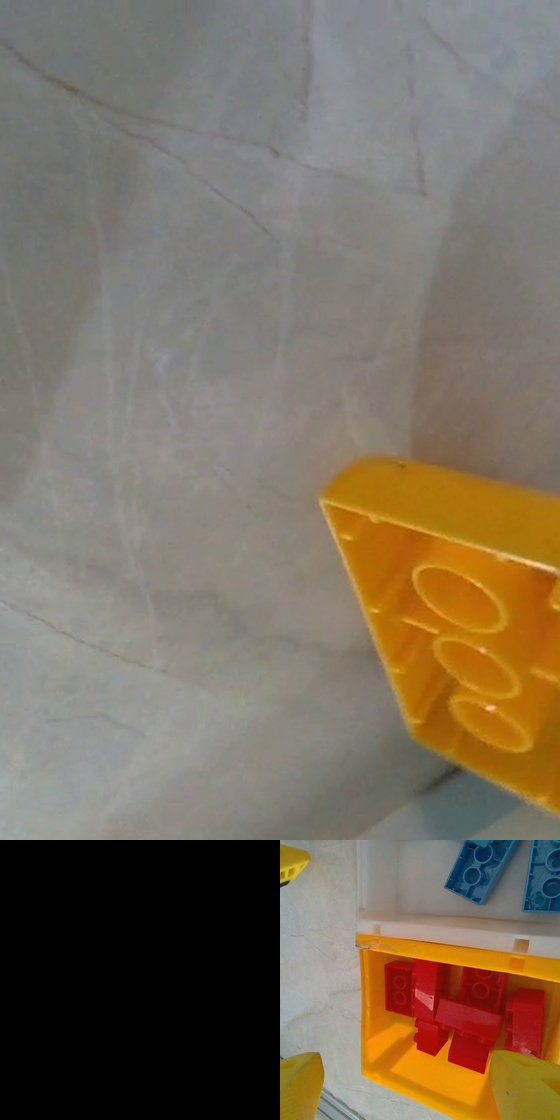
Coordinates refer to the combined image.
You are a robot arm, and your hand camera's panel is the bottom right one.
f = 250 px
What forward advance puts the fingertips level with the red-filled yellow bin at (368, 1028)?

Around 4.8 in forward.

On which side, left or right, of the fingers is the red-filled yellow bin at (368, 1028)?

I'd say left.

